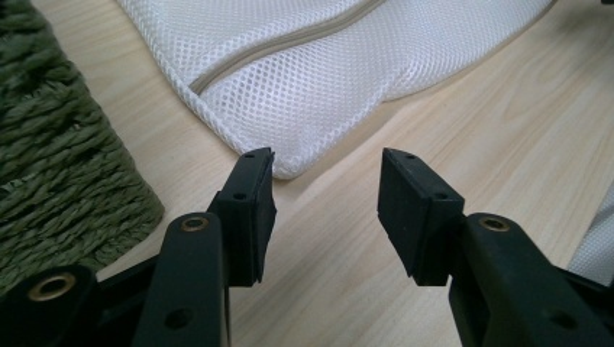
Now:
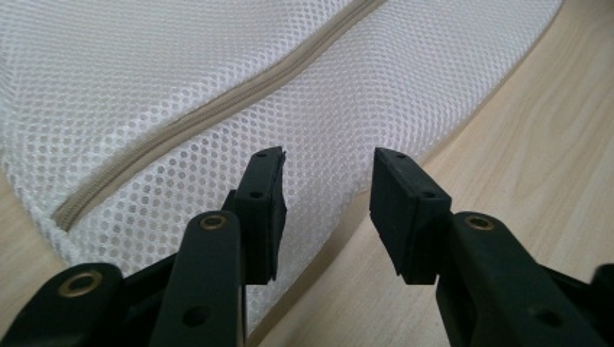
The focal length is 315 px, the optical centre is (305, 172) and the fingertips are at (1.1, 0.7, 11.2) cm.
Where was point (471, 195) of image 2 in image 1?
[471, 113]
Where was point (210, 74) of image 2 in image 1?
[292, 15]
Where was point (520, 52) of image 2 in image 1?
[517, 27]
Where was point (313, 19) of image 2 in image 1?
out of view
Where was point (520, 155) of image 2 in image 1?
[511, 92]
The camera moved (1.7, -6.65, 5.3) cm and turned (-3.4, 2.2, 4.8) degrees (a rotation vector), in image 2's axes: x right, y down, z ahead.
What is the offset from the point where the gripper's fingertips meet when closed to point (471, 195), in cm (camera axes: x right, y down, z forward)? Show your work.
In image 1: (471, 113)
Lens distortion: small
Corrected for the turn = (471, 113) rotated by (3.4, -2.2, -4.8) degrees = (452, 82)
Parallax in y = 82 - 195 = -113 px
Pixels from centre = 82 - 172 = -90 px
Depth = (focal length * move down - pixels from centre * move ahead) / parallax = (315 * (-6.65) - (-90) * 5.3) / (-113) = (-2094.75 - (-477)) / (-113) = -1617.75 / (-113) = 14.3 cm
Right of the camera = (x - centre x) * depth / focal length = (471 - 305) * 14.3 / 315 = 7.5 cm
Down from the camera = (y - centre y) * depth / focal length = (195 - 172) * 14.3 / 315 = 1.0 cm
From the fingertips = (right, down, depth) - fingertips = (7.5, 1.0, 14.3) - (1.1, 0.7, 11.2) = (6.4, 0.3, 3.1) cm
Between the fingers? no
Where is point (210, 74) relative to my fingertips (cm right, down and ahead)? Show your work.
In image 1: (292, 15)
Lens distortion: small
Corrected for the turn = (292, 15) rotated by (3.4, -2.2, -4.8) degrees = (265, -7)
Parallax in y = -7 - 74 = -81 px
Pixels from centre = -7 - 172 = -179 px
Depth = (focal length * move down - pixels from centre * move ahead) / parallax = (315 * (-6.65) - (-179) * 5.3) / (-81) = (-2094.75 - (-948.7)) / (-81) = -1146.05 / (-81) = 14.1 cm
Right of the camera = (x - centre x) * depth / focal length = (210 - 305) * 14.1 / 315 = -4.3 cm
Down from the camera = (y - centre y) * depth / focal length = (74 - 172) * 14.1 / 315 = -4.4 cm
From the fingertips = (right, down, depth) - fingertips = (-4.3, -4.4, 14.1) - (1.1, 0.7, 11.2) = (-5.4, -5.1, 2.9) cm
Between the fingers? no
